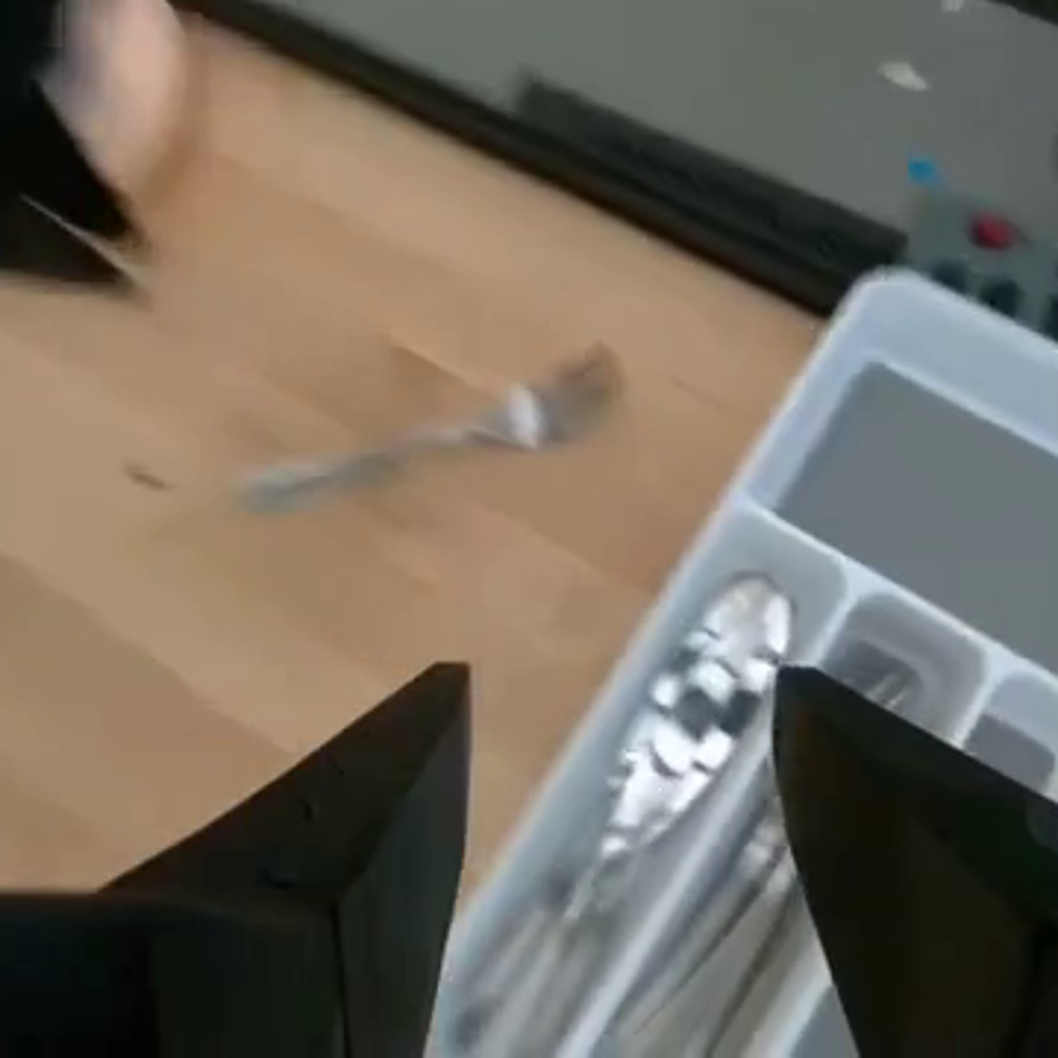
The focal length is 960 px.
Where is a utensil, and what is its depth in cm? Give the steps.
Pixel: (548, 409)
Opposite edges: (261, 511), (617, 381)
Size in pixels = √((617 - 261)² + (511 - 381)²) = 379 px
Actual size ≈ 18.0 cm
Depth = focal length · actual size / size in pixels = 960 · 18.0 / 379 = 45.6 cm
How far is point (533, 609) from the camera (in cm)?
42.9
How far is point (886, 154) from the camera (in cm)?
147.7
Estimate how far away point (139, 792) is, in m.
0.421
